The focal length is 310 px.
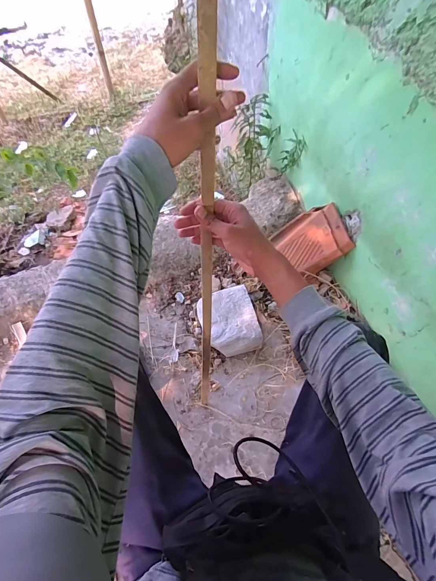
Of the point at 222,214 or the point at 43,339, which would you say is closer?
the point at 43,339

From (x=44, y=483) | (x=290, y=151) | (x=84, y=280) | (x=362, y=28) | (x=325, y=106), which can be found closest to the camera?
(x=44, y=483)

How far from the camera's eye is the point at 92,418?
0.887 feet

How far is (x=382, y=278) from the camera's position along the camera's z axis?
1012mm

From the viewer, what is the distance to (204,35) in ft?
1.176

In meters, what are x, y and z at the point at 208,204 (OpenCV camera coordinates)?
(-0.017, -0.122, 0.479)

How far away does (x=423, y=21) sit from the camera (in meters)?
0.753

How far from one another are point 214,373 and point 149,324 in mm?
329

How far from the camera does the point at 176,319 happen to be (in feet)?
3.974

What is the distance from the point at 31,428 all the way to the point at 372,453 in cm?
36.2

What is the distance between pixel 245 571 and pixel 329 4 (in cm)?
137.1

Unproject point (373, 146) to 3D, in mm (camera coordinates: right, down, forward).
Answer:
(431, -391, 949)

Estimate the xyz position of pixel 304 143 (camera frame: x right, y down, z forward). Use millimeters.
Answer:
(322, -543, 1279)

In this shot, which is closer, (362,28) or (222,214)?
(222,214)

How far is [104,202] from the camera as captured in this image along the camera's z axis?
31.8 centimetres

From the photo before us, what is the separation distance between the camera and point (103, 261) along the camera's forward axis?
0.301m

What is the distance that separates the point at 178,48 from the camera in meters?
2.419

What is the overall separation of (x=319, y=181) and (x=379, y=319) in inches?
21.60

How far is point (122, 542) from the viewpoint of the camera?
0.454 metres

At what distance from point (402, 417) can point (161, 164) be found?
38.3 centimetres

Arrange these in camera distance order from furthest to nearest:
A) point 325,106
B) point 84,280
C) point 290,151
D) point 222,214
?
point 290,151, point 325,106, point 222,214, point 84,280

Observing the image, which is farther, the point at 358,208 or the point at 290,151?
the point at 290,151

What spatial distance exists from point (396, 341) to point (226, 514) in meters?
0.851
